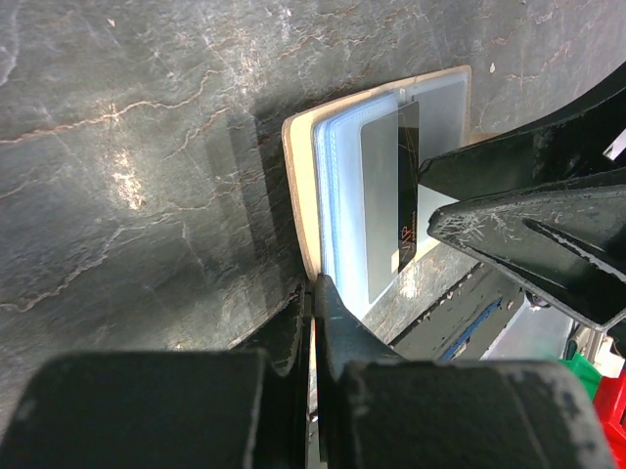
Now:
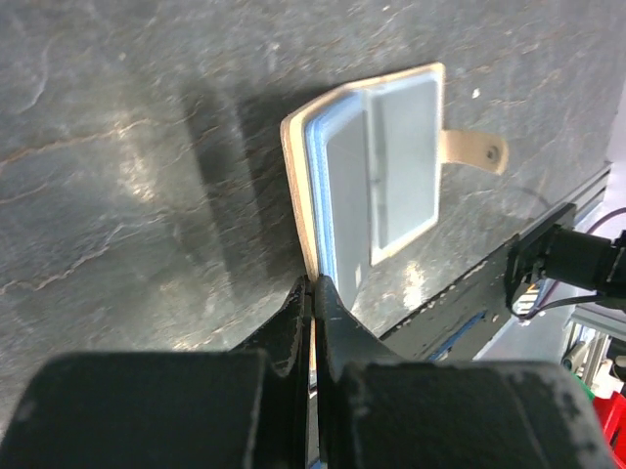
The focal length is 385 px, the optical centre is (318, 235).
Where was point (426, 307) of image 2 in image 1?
[445, 298]
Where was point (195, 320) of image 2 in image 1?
[210, 332]
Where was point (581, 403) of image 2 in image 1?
on the gripper
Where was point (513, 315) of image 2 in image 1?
[525, 300]
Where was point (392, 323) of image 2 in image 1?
[413, 318]
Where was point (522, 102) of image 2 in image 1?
[536, 77]
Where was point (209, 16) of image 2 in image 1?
out of view
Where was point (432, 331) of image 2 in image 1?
[451, 323]
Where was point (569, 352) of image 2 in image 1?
[574, 332]
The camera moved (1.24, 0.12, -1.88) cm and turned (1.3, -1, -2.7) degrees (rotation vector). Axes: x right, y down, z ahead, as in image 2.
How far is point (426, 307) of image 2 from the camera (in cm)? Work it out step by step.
Same point in image 1: (445, 298)
Lens distortion: small
Without the rotation = (445, 298) rotated by (-1.3, 1, 2.7) degrees = (450, 314)
Disparity in x = 450 - 426 = 24 px
Pixels from centre = 450 - 318 = 132 px
Depth = (focal length × move right - pixels from centre × move ahead) / disparity = (385 × 1.24 - 132 × (-1.88)) / 24 = (477.4 - (-248.16)) / 24 = 725.56 / 24 = 30.2 cm
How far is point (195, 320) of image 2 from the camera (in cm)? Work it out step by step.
Same point in image 1: (210, 332)
Lens distortion: small
Without the rotation = (210, 332) rotated by (-1.3, 1, 2.7) degrees = (212, 336)
Disparity in x = 212 - 195 = 17 px
Pixels from centre = 212 - 318 = -106 px
Depth = (focal length × move right - pixels from centre × move ahead) / disparity = (385 × 1.24 - (-106) × (-1.88)) / 17 = (477.4 - 199.28) / 17 = 278.12 / 17 = 16.4 cm
